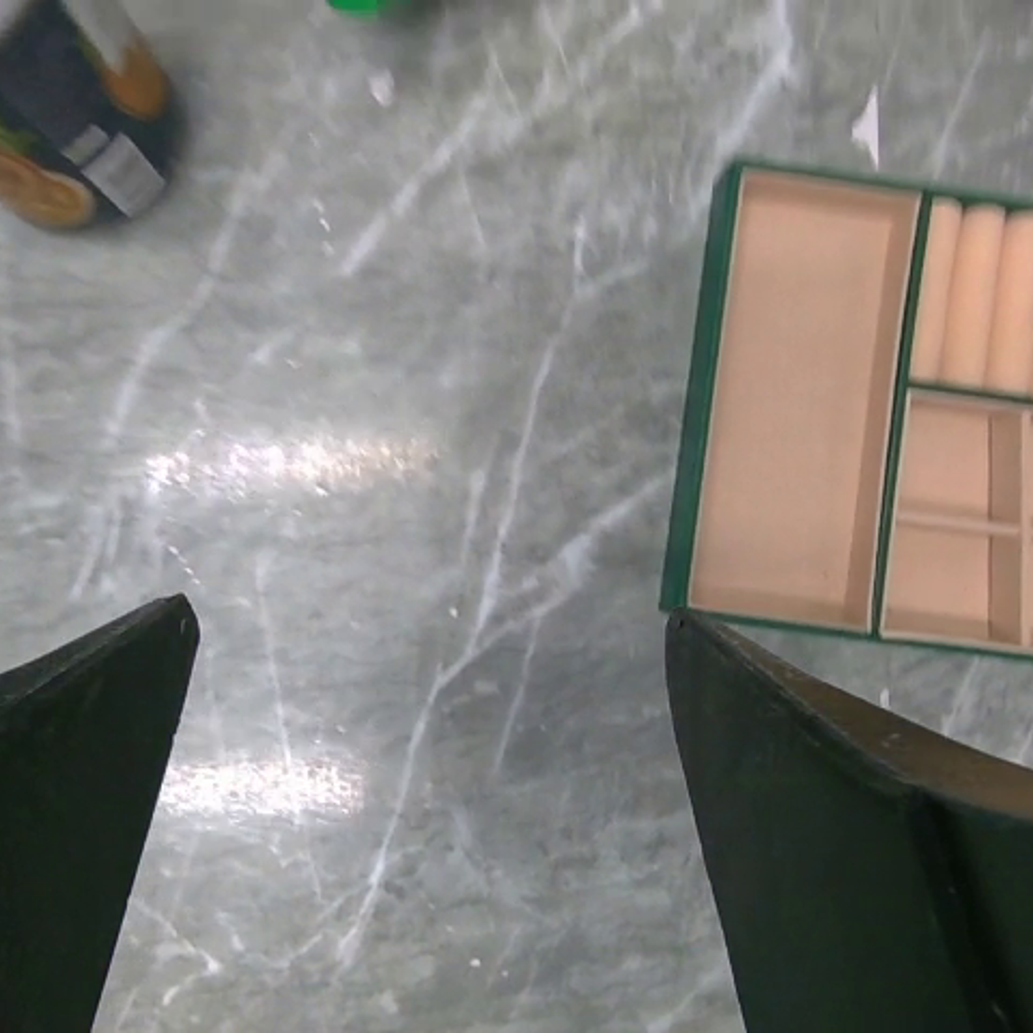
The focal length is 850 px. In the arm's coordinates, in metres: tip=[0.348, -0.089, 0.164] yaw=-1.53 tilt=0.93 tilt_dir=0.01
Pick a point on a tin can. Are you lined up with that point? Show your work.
Tin can: pixel (44, 97)
Spot straight below the gripper: (428, 593)
Gap right in the picture ≈ -0.103 m
Gap up in the picture ≈ 0.130 m
Picture right, in the arm's axes = (cos(yaw), sin(yaw)) = (cos(-1.53), sin(-1.53)) = (0.041, -0.999)
Picture up, in the arm's axes = (-sin(yaw), cos(yaw)) = (0.999, 0.041)
Move = gap right * picture right + gap up * picture up = -0.103 * (0.041, -0.999) + 0.130 * (0.999, 0.041) = (0.126, 0.108) m
Goal = tip + move = (0.348, -0.089) + (0.126, 0.108) = (0.474, 0.019) m
Distance to move = sqrt(0.126^2 + 0.108^2) = 0.166 m
Lined up (within 0.02 m)? 0.166 >= 0.02, so no
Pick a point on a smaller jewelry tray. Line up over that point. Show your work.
Smaller jewelry tray: pixel (915, 463)
Spot straight below the gripper: (428, 593)
Gap right in the picture ≈ 0.172 m
Gap up in the picture ≈ 0.048 m
Picture right, in the arm's axes = (cos(yaw), sin(yaw)) = (cos(-1.53), sin(-1.53)) = (0.041, -0.999)
Picture up, in the arm's axes = (-sin(yaw), cos(yaw)) = (0.999, 0.041)
Move = gap right * picture right + gap up * picture up = 0.172 * (0.041, -0.999) + 0.048 * (0.999, 0.041) = (0.055, -0.170) m
Goal = tip + move = (0.348, -0.089) + (0.055, -0.170) = (0.403, -0.259) m
Distance to move = sqrt(0.055^2 + (-0.170)^2) = 0.179 m
Already lined up (within 0.02 m)? 0.179 >= 0.02, so no
